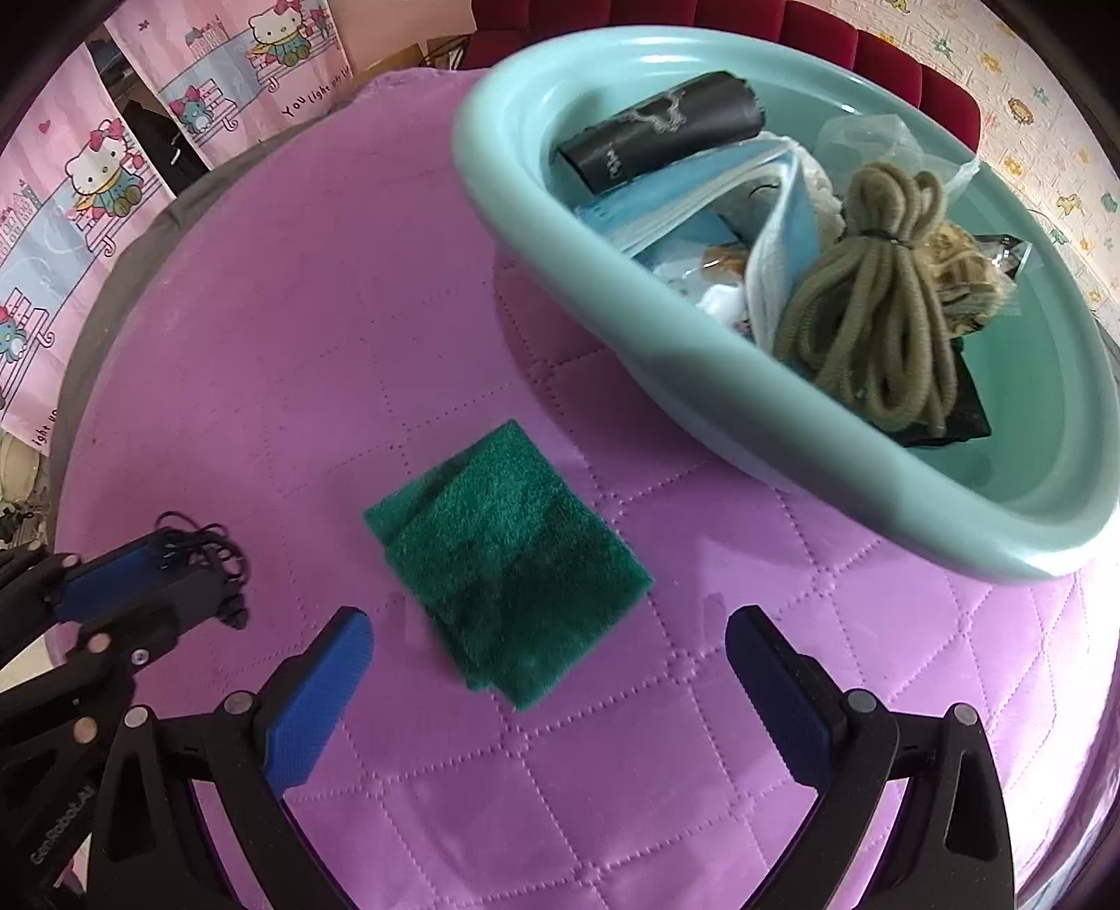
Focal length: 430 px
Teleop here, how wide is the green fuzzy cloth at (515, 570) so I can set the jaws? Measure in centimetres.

6 centimetres.

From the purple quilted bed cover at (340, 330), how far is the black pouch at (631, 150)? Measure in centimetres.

15 centimetres.

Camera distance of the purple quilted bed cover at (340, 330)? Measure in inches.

7 inches.

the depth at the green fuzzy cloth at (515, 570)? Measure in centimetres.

13 centimetres.

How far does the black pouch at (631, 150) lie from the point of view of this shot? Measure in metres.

0.11 metres.

